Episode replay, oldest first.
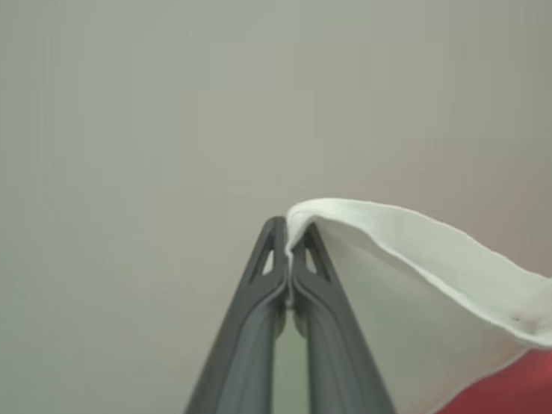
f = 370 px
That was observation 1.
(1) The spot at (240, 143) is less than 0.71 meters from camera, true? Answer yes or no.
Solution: Yes
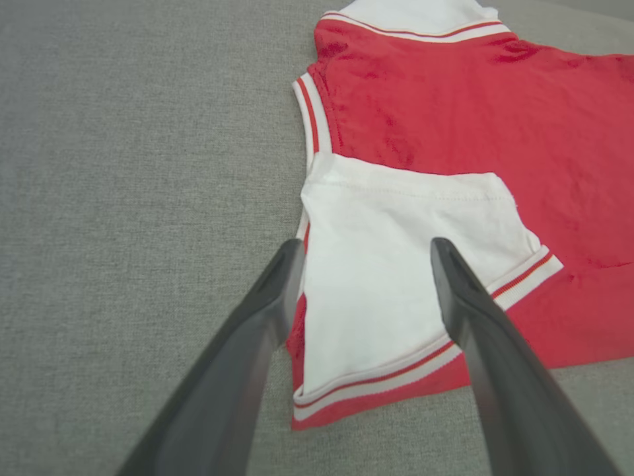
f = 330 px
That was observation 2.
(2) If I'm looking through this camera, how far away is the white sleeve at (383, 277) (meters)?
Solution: 0.172 meters
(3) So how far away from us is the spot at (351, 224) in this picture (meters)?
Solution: 0.181 meters
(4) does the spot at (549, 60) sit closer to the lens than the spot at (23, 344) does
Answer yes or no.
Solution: No
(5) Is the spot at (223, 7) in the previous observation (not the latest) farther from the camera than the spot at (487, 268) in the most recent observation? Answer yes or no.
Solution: Yes
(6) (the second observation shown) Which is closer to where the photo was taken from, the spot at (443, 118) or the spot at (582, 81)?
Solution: The spot at (443, 118)
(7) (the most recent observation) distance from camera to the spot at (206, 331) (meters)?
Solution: 0.167 meters
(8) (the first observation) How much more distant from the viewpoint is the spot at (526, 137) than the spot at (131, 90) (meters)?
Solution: 0.044 meters
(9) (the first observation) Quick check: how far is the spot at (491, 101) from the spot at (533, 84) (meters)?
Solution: 0.036 meters
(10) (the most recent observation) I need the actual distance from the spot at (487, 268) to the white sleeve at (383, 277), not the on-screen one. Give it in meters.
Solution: 0.061 meters
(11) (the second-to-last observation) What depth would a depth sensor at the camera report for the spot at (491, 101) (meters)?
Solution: 0.292 meters
